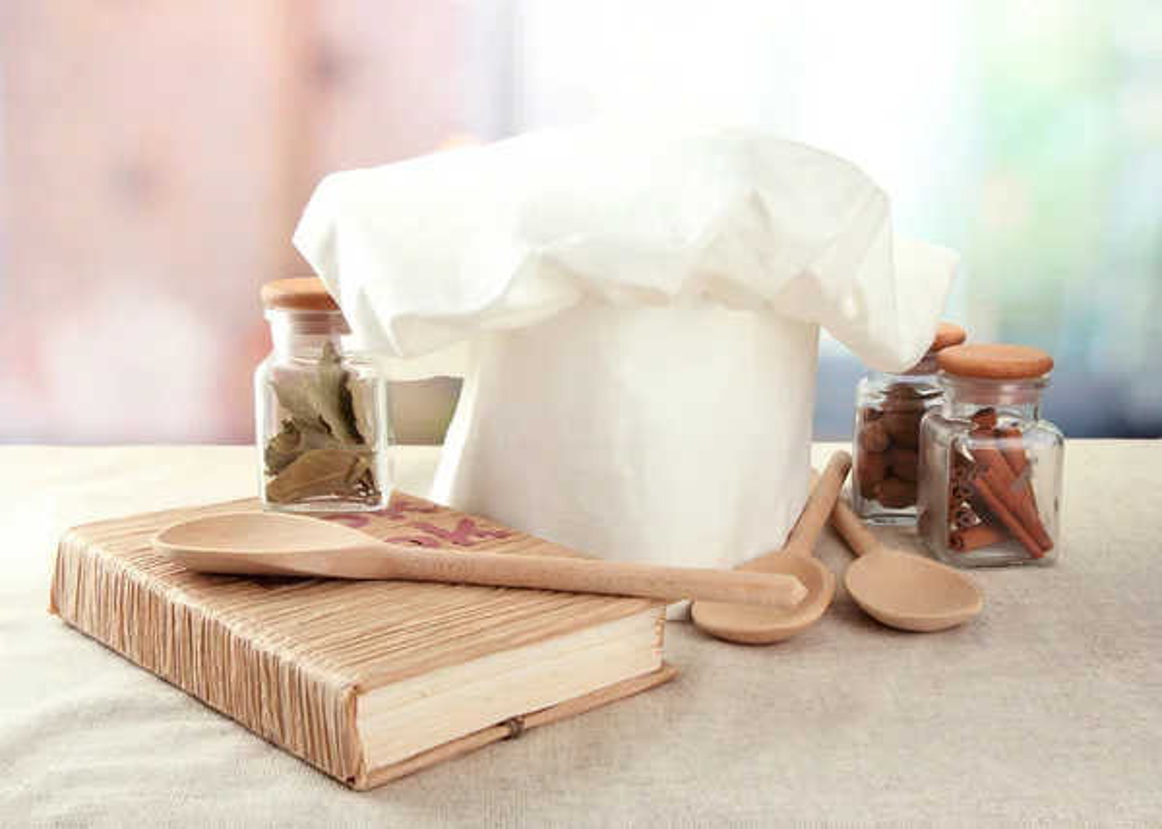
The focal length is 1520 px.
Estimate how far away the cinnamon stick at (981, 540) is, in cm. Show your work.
Opposite edges: (948, 546), (1005, 533)
Actual size ~ 3.0 cm
Size in pixels = sqrt((1005 - 948)**2 + (546 - 533)**2) = 58 px
Distance = focal length * actual size / size in pixels = 1520 * 3.0 / 58 = 78.6 cm
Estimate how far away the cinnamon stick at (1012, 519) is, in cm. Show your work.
Opposite edges: (975, 475), (1045, 555)
Actual size ~ 5.5 cm
Size in pixels = sqrt((1045 - 975)**2 + (555 - 475)**2) = 106 px
Distance = focal length * actual size / size in pixels = 1520 * 5.5 / 106 = 78.9 cm
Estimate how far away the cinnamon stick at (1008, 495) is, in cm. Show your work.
Opposite edges: (973, 449), (1041, 557)
Actual size ~ 6.5 cm
Size in pixels = sqrt((1041 - 973)**2 + (557 - 449)**2) = 128 px
Distance = focal length * actual size / size in pixels = 1520 * 6.5 / 128 = 77.2 cm
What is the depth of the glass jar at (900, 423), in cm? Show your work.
Opposite edges: (943, 323), (886, 523)
Actual size ~ 11.9 cm
Size in pixels = sqrt((943 - 886)**2 + (523 - 323)**2) = 208 px
Distance = focal length * actual size / size in pixels = 1520 * 11.9 / 208 = 87.0 cm
